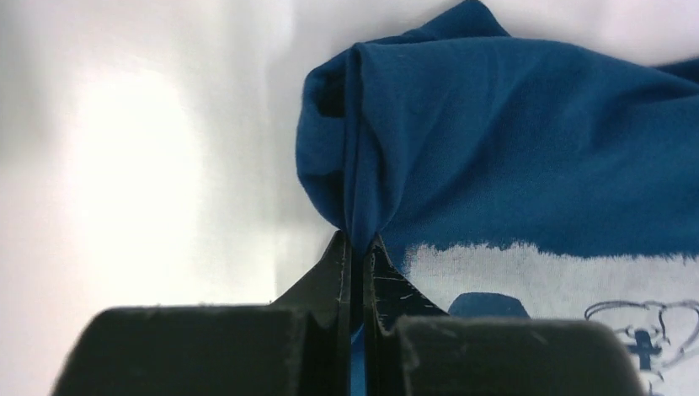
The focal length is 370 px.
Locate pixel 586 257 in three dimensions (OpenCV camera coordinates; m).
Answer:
(0.107, 0.027, 0.161)

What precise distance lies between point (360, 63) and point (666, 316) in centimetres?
19.3

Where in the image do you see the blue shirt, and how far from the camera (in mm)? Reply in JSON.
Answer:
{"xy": [516, 137], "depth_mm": 139}

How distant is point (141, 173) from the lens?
140mm

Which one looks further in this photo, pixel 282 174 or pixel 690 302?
pixel 690 302

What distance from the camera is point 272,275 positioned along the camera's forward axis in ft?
0.54

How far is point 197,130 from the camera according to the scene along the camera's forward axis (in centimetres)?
13.6

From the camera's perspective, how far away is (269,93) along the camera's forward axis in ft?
0.44

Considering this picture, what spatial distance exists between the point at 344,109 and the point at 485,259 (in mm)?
90

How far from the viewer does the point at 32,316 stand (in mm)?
159

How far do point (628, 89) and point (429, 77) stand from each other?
8.0 cm

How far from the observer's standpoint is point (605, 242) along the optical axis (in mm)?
158

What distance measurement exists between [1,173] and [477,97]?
17.6 cm

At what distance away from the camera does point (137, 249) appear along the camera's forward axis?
15.3cm

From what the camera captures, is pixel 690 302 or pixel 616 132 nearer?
pixel 616 132

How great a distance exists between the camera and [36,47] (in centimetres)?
11.9

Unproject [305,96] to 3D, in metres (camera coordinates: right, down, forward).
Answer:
(-0.016, -0.036, 0.130)

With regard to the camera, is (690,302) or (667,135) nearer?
(667,135)
